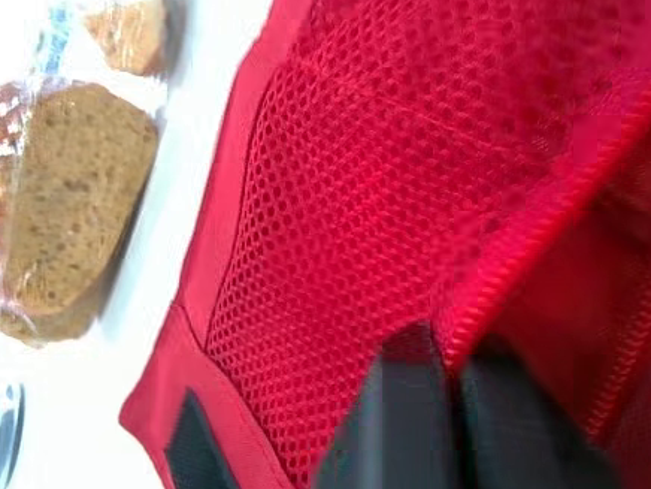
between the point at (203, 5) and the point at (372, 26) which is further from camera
The point at (203, 5)

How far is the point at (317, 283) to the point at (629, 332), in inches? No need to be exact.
Approximately 3 in

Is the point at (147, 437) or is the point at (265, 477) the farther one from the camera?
The point at (147, 437)

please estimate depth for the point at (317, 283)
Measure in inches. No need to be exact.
Approximately 5 in

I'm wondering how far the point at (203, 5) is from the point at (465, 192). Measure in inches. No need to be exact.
Approximately 10 in

